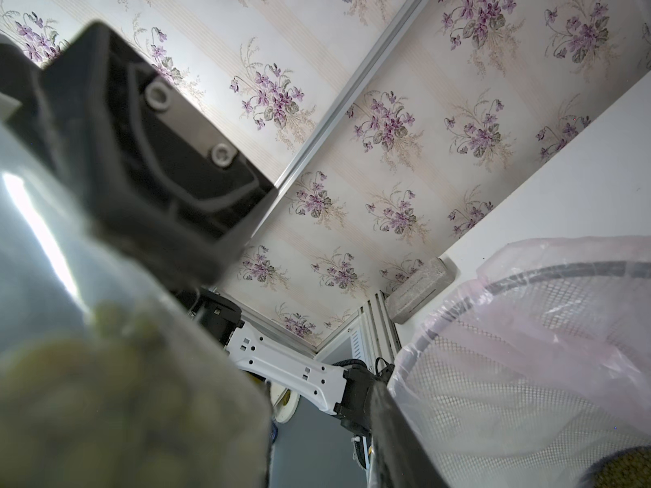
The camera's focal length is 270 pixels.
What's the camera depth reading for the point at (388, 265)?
Roughly 73.5 centimeters.
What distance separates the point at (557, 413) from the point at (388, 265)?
Roughly 49.4 centimeters.
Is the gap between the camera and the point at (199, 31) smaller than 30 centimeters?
No.
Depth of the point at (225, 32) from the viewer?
Roughly 48.5 centimeters.
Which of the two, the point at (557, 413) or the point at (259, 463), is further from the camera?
The point at (557, 413).
